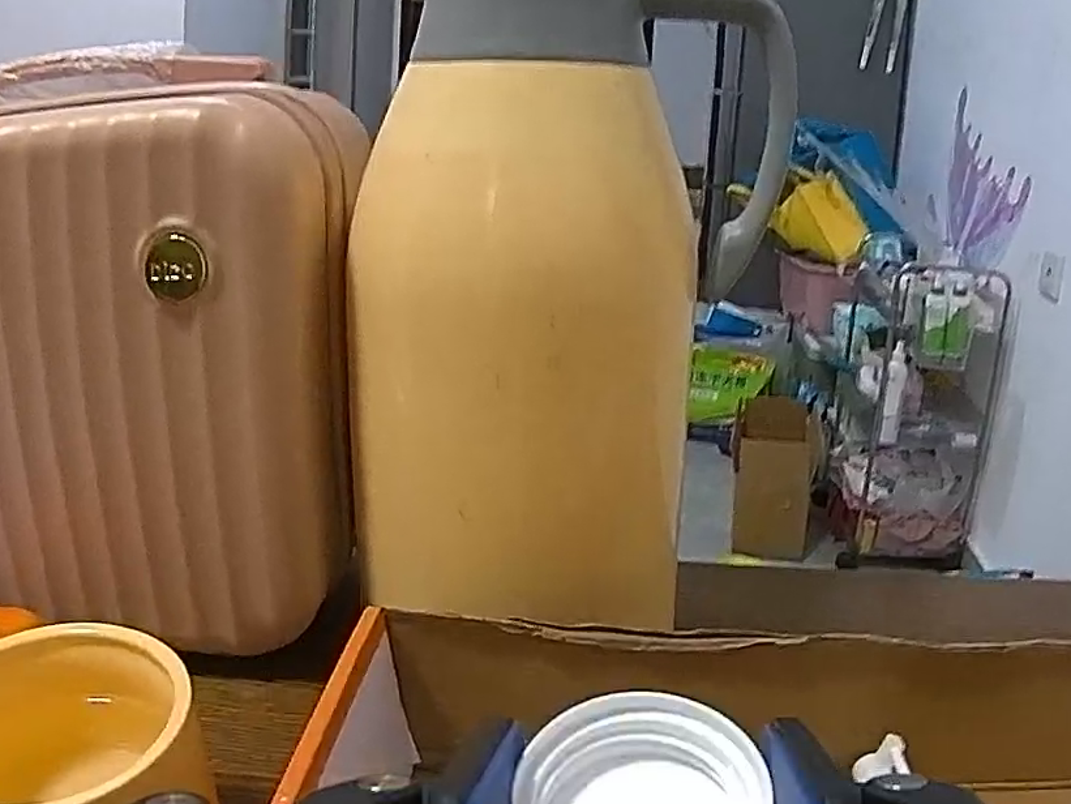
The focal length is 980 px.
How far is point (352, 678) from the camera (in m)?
0.287
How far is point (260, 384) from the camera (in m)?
0.336
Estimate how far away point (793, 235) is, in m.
2.564
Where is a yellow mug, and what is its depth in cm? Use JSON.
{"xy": [65, 725], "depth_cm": 28.1}
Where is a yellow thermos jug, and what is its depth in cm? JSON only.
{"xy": [522, 223], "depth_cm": 32.5}
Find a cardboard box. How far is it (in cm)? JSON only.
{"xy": [1037, 725], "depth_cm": 34.5}
